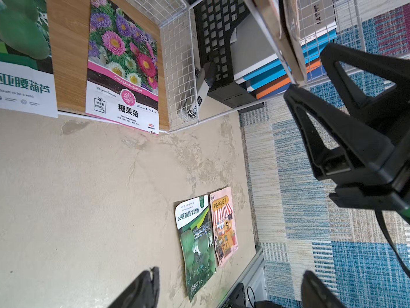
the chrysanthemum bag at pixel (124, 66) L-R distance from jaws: left: 162 millimeters
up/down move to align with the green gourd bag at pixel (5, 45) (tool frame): up: 103 millimeters
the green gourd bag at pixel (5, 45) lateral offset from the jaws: left: 213 millimeters
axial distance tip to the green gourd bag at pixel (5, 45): 152 millimeters
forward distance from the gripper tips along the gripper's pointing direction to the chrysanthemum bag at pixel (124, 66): 274 millimeters
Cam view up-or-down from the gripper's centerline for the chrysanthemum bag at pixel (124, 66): up
